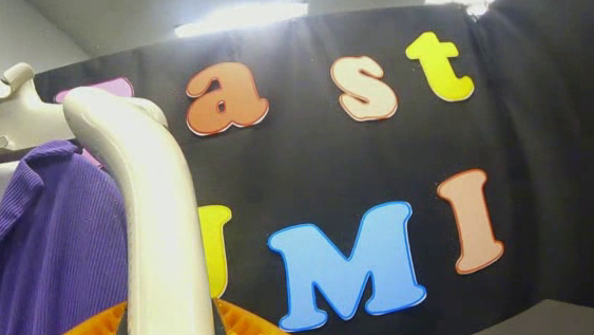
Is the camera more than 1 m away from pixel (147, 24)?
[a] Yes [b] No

[a] Yes

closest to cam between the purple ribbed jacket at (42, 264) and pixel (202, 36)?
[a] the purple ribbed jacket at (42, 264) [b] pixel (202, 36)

[a] the purple ribbed jacket at (42, 264)

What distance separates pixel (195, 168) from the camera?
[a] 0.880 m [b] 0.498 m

[a] 0.880 m

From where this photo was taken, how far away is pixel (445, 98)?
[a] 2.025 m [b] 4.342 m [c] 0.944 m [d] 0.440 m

[c] 0.944 m

